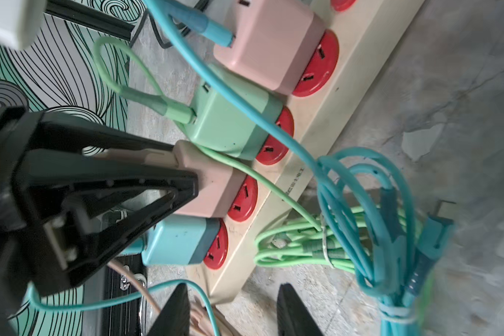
In gripper-forward terms, how far away is the pink adapter at column 214, row 185 from the tips?
7.7 cm
The power strip at column 367, row 24 — how much sideways and how much up or down to line up?
right 6.5 cm and up 8.7 cm
With 3.5 cm more along my pointing direction, would I still be short of the power strip at column 367, row 24? True or false?
true
State whether the pink adapter at column 214, row 185 appears left or right of the gripper.
left
